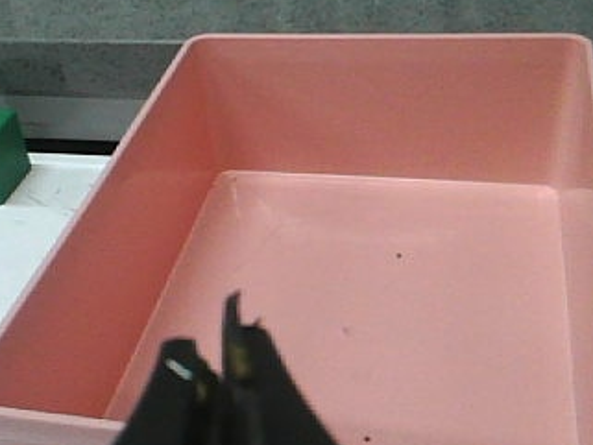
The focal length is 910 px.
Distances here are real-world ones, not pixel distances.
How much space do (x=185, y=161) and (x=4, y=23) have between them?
19.2cm

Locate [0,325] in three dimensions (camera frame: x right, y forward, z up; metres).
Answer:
(-0.121, 0.367, -0.043)

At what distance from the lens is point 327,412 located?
45.1 centimetres

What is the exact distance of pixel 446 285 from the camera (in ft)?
1.700

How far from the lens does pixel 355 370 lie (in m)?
0.472

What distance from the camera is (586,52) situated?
1.697 feet

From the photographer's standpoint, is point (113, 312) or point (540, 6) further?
point (540, 6)

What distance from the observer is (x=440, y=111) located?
1.863 feet

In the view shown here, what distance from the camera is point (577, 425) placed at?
1.441 ft

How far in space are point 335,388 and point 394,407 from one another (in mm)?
30

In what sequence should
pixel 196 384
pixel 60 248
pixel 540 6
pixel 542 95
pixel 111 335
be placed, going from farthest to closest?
pixel 540 6
pixel 542 95
pixel 111 335
pixel 60 248
pixel 196 384

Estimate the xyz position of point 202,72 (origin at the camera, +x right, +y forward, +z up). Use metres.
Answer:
(-0.060, 0.576, 0.096)

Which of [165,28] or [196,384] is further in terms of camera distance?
[165,28]

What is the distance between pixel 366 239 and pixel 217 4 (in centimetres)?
20.4

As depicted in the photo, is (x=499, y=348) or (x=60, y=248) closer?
(x=60, y=248)

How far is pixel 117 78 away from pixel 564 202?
0.295 metres

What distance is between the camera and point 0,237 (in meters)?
0.585

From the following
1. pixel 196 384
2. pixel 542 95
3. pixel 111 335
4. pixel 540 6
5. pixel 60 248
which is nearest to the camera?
pixel 196 384

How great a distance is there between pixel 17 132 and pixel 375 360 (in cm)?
30.7

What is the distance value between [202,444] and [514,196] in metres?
0.511

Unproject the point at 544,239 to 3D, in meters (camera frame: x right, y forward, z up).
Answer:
(0.141, 0.545, -0.009)

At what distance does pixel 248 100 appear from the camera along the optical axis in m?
0.585

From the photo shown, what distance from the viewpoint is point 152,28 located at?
60.6cm
